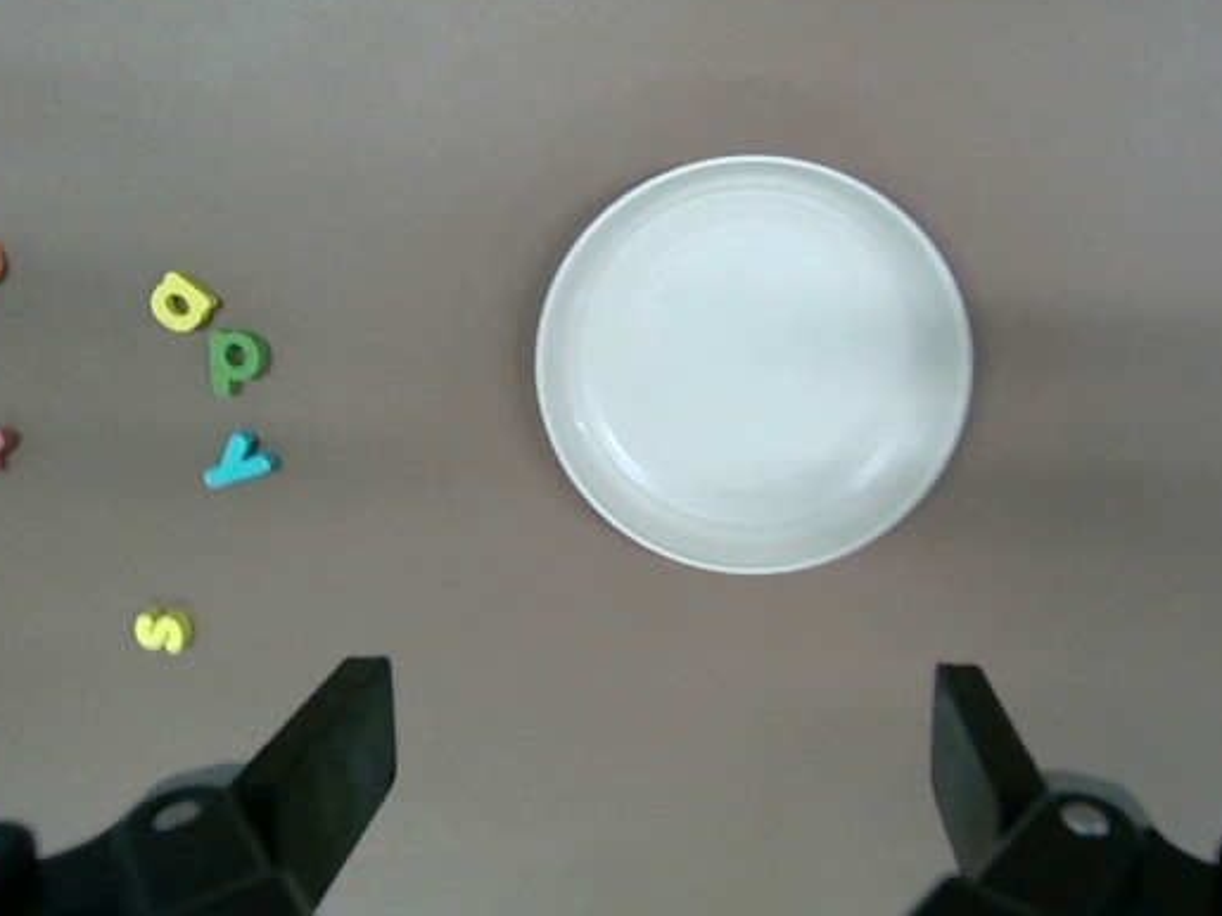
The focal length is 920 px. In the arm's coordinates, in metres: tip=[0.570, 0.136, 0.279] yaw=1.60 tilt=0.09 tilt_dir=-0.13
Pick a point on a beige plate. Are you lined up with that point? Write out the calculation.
Beige plate: pixel (753, 366)
Spot straight below the gripper: (711, 353)
Gap right in the image ≈ 0.020 m
Gap up in the image ≈ -0.007 m
Image right, in the arm's axes = (cos(yaw), sin(yaw)) = (cos(1.60), sin(1.60)) = (-0.029, 1.000)
Image up, in the arm's axes = (-sin(yaw), cos(yaw)) = (-1.000, -0.029)
Move = gap right × image right + gap up × image up = 0.020 × (-0.029, 1.000) + (-0.007) × (-1.000, -0.029) = (0.006, 0.020) m
Target = tip + move = (0.570, 0.136) + (0.006, 0.020) = (0.576, 0.156) m
Distance to move = √(0.006² + 0.020²) = 0.021 m
Lined up (within 0.02 m)? 0.021 ≥ 0.02, so no
